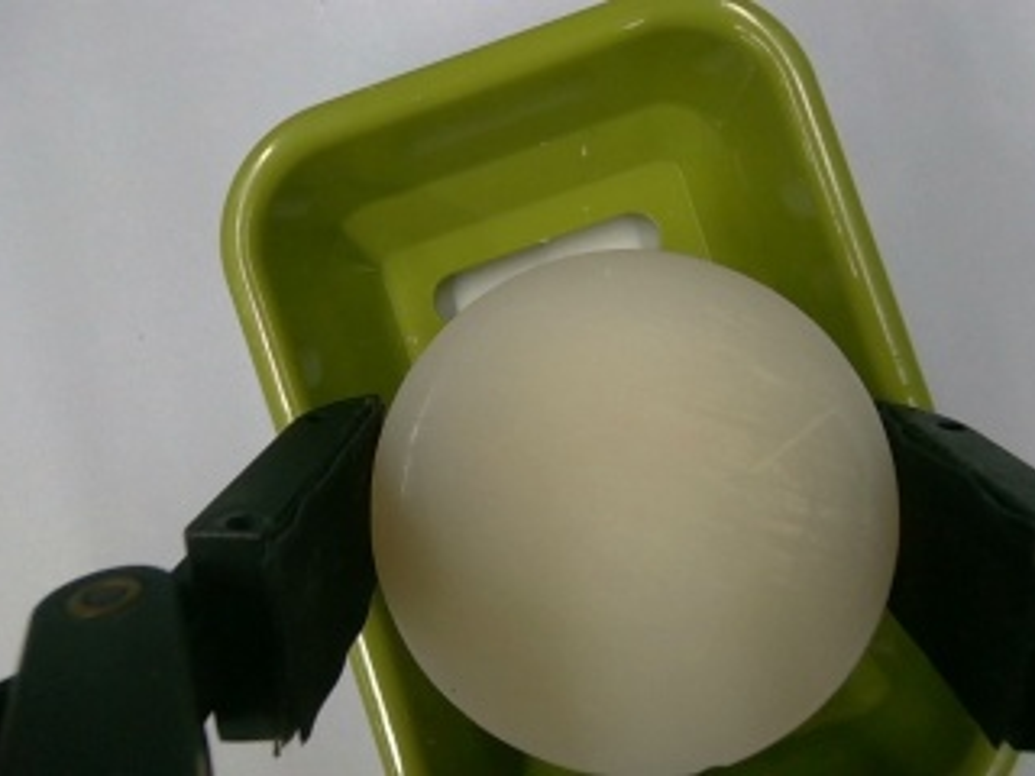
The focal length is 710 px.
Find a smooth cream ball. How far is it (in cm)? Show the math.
Pixel: (635, 476)
Opposite edges: (376, 514), (894, 514)
Span in pixels = 894 - 376 = 518 px
True span ≈ 5.8 cm
Depth = focal length · true span / span in pixels = 710 · 5.8 / 518 = 7.9 cm
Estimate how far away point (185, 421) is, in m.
0.144
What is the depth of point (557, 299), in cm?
7.7
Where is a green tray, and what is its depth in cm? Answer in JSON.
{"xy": [635, 111], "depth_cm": 12.1}
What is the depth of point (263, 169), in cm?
10.6
